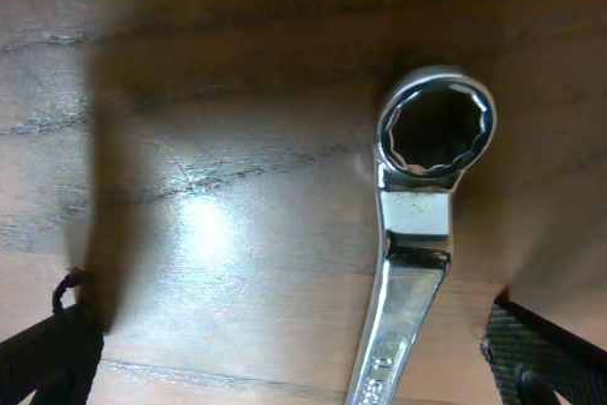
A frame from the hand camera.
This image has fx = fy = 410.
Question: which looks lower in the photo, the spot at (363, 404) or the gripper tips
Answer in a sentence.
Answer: The spot at (363, 404) is lower in the photo.

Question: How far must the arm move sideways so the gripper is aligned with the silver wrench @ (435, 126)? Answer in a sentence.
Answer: Relative to the jaws, the side-to-side position of the silver wrench @ (435, 126) is 24 mm to the right.

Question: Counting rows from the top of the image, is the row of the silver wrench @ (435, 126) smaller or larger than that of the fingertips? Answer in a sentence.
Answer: The row number is smaller for the silver wrench @ (435, 126).

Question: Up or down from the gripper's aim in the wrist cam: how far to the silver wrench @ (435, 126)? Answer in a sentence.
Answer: To bring the jaws onto the silver wrench @ (435, 126) vertically in the wrist view, the gripper should travel 53 mm up.

